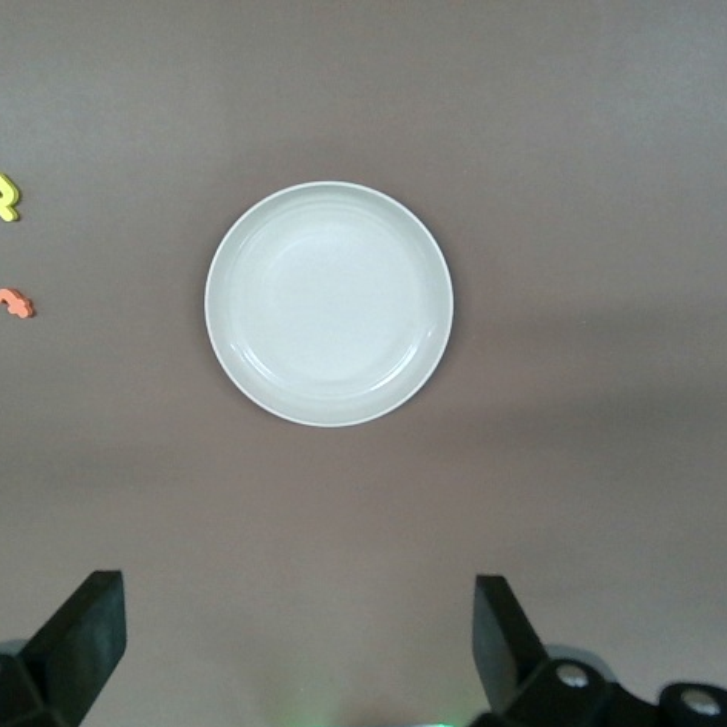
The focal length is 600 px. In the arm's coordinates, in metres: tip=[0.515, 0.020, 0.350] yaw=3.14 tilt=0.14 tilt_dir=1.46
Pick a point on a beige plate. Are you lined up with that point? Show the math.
Beige plate: at (329, 305)
Spot straight below the gripper: (332, 338)
Error right in the picture: about -0.002 m
Error up in the picture: about 0.028 m
Picture right, in the arm's axes = (cos(yaw), sin(yaw)) = (cos(3.14), sin(3.14)) = (-1.000, 0.002)
Picture up, in the arm's axes = (-sin(yaw), cos(yaw)) = (-0.002, -1.000)
Move = error right * picture right + error up * picture up = -0.002 * (-1.000, 0.002) + 0.028 * (-0.002, -1.000) = (0.002, -0.028) m
Goal = tip + move = (0.515, 0.020) + (0.002, -0.028) = (0.517, -0.008) m
Distance to move = sqrt(0.002^2 + (-0.028)^2) = 0.028 m
Lined up (within 0.02 m)? 0.028 >= 0.02, so no
